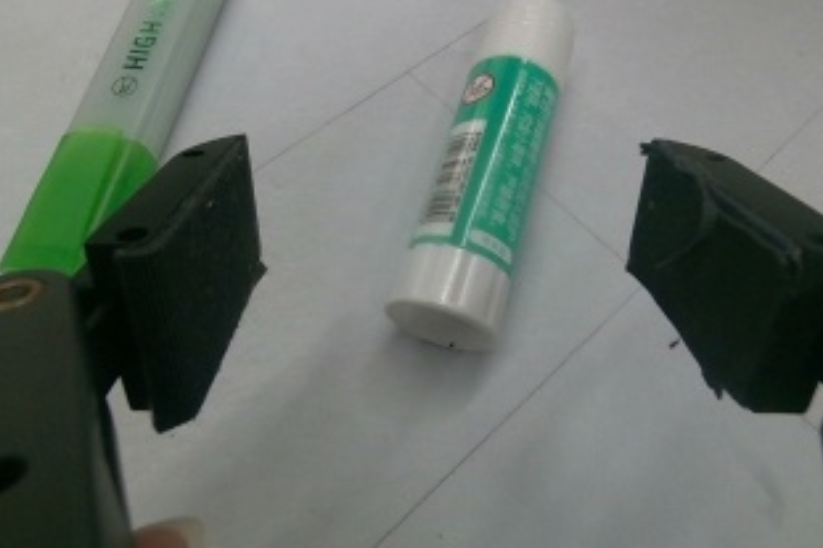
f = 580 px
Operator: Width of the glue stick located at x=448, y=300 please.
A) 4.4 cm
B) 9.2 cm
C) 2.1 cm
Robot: C
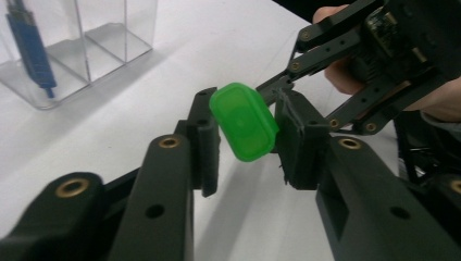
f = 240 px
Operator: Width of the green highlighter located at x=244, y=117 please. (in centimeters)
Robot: 2.0 cm
